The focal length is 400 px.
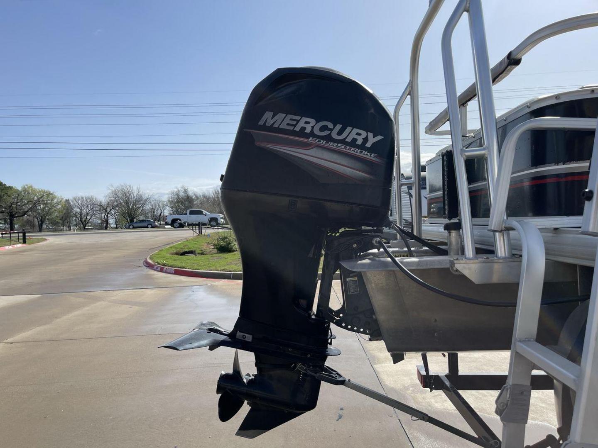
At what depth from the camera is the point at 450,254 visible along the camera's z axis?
1.80 meters

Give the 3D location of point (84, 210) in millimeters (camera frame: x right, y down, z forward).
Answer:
(-40927, -2654, 75375)

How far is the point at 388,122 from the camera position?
196 centimetres

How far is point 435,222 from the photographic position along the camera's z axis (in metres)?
3.90

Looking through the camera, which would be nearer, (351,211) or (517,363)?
(517,363)

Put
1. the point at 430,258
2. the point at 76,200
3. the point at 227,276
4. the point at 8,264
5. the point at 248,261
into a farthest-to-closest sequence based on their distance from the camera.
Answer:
the point at 76,200, the point at 8,264, the point at 227,276, the point at 248,261, the point at 430,258

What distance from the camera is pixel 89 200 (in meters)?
75.4

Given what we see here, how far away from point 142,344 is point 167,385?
135 cm

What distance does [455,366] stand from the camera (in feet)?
7.05

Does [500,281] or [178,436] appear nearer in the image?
[500,281]

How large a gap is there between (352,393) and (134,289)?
6355 mm

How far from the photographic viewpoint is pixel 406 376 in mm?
3754

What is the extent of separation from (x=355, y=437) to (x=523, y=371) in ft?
6.02

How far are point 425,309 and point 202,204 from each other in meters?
78.7

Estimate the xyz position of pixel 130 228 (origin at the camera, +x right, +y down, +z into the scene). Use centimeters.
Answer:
(-2250, 58, 5278)

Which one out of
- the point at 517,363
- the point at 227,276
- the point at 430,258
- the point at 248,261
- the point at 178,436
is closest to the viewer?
the point at 517,363

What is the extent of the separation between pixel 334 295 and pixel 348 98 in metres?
4.99

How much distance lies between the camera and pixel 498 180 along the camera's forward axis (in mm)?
1388

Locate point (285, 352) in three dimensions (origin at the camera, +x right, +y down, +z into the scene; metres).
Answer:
(-0.06, 0.58, 1.79)

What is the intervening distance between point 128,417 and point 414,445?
85.8 inches

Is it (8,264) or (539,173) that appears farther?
(8,264)

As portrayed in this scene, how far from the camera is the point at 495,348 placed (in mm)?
1722

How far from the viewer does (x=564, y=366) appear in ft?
3.66
